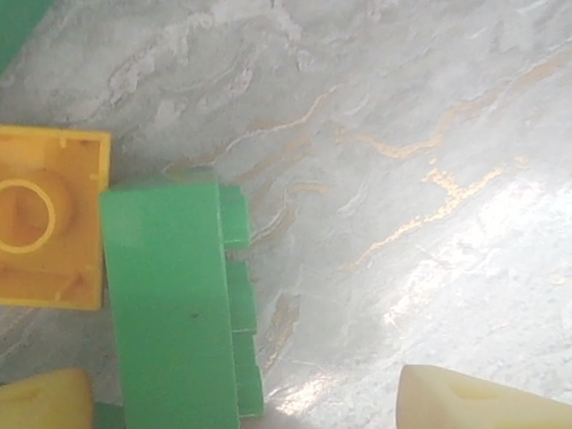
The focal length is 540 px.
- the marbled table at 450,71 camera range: 119 mm
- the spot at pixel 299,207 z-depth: 119 mm
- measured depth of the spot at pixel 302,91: 115 mm
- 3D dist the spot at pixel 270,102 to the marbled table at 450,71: 40 mm
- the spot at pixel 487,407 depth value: 76 mm
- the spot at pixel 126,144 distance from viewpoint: 112 mm
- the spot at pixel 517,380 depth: 133 mm
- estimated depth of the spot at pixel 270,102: 115 mm
